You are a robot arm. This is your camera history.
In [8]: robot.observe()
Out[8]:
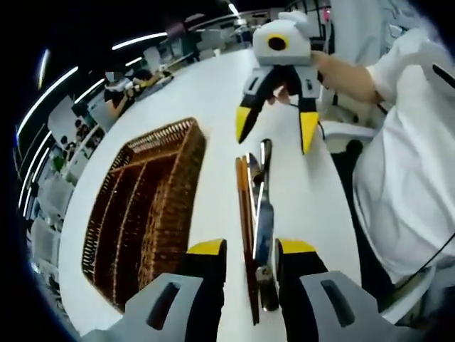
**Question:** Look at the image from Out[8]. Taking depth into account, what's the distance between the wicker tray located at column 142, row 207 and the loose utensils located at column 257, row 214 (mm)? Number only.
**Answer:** 183

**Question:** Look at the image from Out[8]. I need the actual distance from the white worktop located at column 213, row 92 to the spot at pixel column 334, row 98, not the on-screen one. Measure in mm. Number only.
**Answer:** 1249

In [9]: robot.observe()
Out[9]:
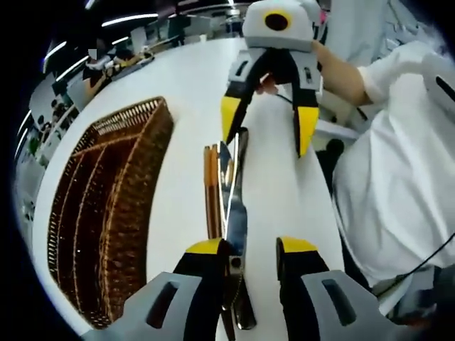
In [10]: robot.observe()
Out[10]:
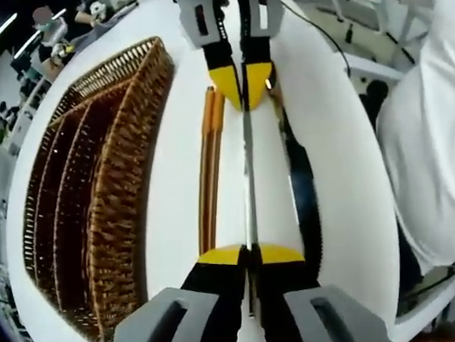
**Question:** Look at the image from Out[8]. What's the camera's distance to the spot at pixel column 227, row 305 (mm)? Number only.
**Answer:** 121

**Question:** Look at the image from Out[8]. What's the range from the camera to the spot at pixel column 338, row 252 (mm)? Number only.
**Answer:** 129

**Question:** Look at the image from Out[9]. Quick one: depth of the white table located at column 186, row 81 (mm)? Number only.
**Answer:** 337

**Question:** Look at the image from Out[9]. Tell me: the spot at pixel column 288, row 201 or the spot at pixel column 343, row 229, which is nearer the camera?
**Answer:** spot at pixel column 288, row 201

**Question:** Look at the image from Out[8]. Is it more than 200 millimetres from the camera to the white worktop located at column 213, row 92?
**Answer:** yes

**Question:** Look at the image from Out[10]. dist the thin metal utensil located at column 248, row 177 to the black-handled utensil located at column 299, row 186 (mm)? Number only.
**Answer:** 39

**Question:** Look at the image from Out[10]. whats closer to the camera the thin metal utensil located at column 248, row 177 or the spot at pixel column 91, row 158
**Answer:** thin metal utensil located at column 248, row 177

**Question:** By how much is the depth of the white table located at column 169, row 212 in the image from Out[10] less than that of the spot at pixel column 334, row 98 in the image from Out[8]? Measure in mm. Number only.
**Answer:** 961

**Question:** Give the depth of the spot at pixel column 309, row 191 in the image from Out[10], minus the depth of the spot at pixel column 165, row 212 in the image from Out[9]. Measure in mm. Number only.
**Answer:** -24

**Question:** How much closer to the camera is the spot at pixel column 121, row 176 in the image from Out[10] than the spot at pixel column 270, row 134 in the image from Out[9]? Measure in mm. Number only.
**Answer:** 75

